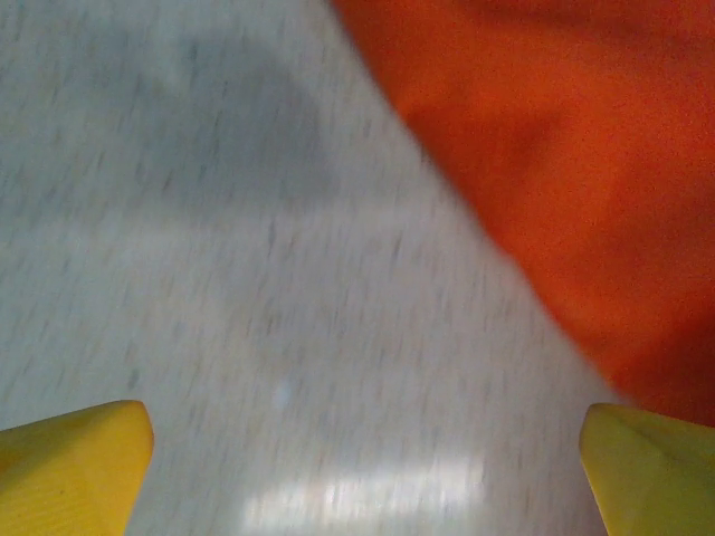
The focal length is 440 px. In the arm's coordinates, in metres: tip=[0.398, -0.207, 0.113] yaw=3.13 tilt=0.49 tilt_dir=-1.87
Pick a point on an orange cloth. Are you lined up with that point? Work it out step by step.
Orange cloth: pixel (564, 112)
Spot straight below the gripper: (331, 343)
Error right in the image ≈ 0.091 m
Error up in the image ≈ 0.095 m
Image right, in the arm's axes = (cos(yaw), sin(yaw)) = (cos(3.13), sin(3.13)) = (-1.000, 0.012)
Image up, in the arm's axes = (-sin(yaw), cos(yaw)) = (-0.012, -1.000)
Move = error right × image right + error up × image up = 0.091 × (-1.000, 0.012) + 0.095 × (-0.012, -1.000) = (-0.092, -0.094) m
Target = tip + move = (0.398, -0.207) + (-0.092, -0.094) = (0.306, -0.301) m
Distance to move = √((-0.092)² + (-0.094)²) = 0.132 m
Lined up (within 0.02 m)? 0.132 ≥ 0.02, so no
